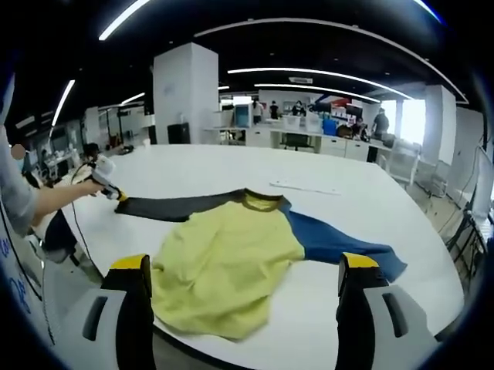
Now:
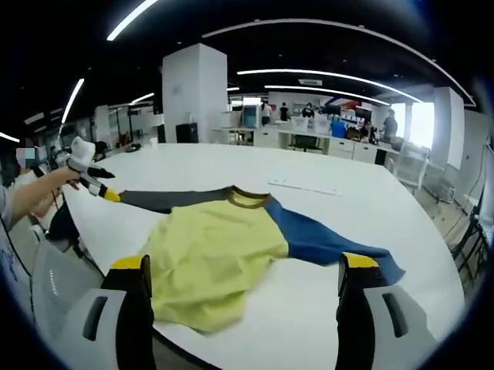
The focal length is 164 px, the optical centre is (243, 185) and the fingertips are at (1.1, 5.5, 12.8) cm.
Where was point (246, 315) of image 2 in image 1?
[271, 320]
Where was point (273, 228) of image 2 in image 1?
[288, 231]
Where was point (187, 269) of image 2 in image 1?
[208, 277]
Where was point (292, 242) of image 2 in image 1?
[306, 244]
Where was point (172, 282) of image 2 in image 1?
[194, 292]
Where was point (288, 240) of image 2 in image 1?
[301, 242]
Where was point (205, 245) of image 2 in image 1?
[223, 252]
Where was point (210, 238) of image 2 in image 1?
[228, 244]
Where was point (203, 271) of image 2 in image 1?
[224, 279]
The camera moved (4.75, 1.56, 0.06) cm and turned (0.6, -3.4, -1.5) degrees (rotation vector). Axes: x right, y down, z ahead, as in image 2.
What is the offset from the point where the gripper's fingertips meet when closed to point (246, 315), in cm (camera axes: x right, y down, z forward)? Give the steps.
In image 1: (271, 320)
Lens distortion: too large to triangulate
Depth by eye ~ 18.8 cm
Right of the camera ~ 0.4 cm
Down from the camera ~ 19.6 cm
From the fingertips = (right, down, depth) - fingertips = (0.4, 19.6, 18.8) - (1.1, 5.5, 12.8) = (-0.7, 14.1, 6.0) cm
Between the fingers? no
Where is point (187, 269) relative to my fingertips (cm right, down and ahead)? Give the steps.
In image 1: (208, 277)
Lens distortion: too large to triangulate
Depth by eye ~ 25.1 cm
Right of the camera ~ -9.9 cm
Down from the camera ~ 15.0 cm
From the fingertips = (right, down, depth) - fingertips = (-9.9, 15.0, 25.1) - (1.1, 5.5, 12.8) = (-11.0, 9.5, 12.3) cm
Between the fingers? no
